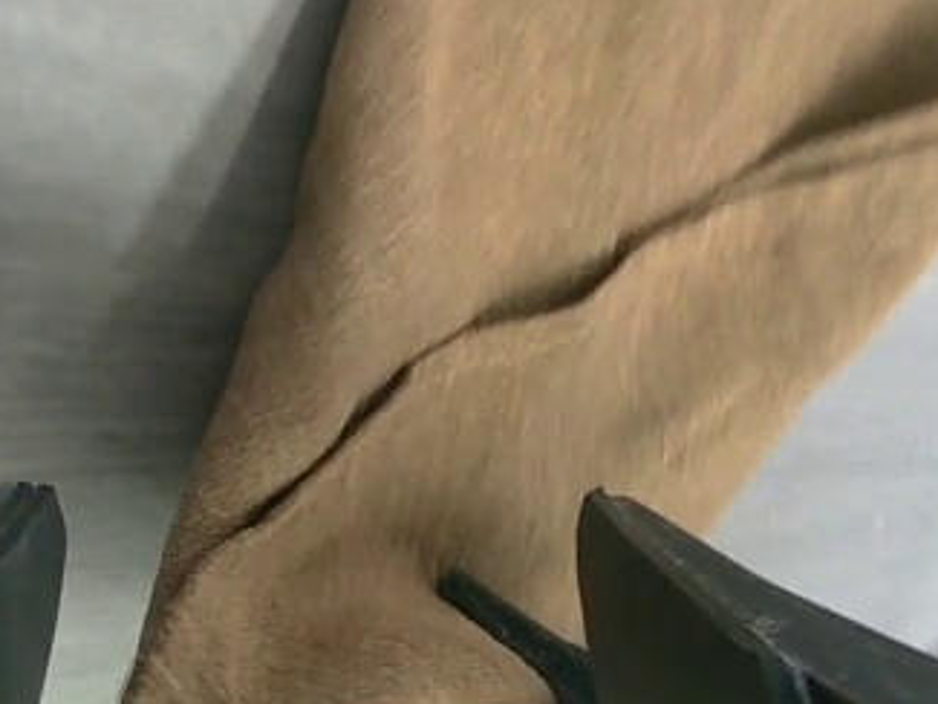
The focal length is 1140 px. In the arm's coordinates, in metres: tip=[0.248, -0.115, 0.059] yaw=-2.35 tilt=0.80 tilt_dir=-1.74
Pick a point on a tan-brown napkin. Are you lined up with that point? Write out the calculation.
Tan-brown napkin: pixel (691, 64)
Going straight down, the gripper lands at: (127, 387)
Gap right in the image ≈ 0.132 m
Gap up in the image ≈ 0.037 m
Image right, in the arm's axes = (cos(yaw), sin(yaw)) = (cos(-2.35), sin(-2.35)) = (-0.703, -0.711)
Image up, in the arm's axes = (-sin(yaw), cos(yaw)) = (0.711, -0.703)
Move = gap right × image right + gap up × image up = 0.132 × (-0.703, -0.711) + 0.037 × (0.711, -0.703) = (-0.066, -0.120) m
Goal = tip + move = (0.248, -0.115) + (-0.066, -0.120) = (0.182, -0.235) m
Distance to move = √((-0.066)² + (-0.120)²) = 0.137 m
Lined up (within 0.02 m)? 0.137 ≥ 0.02, so no
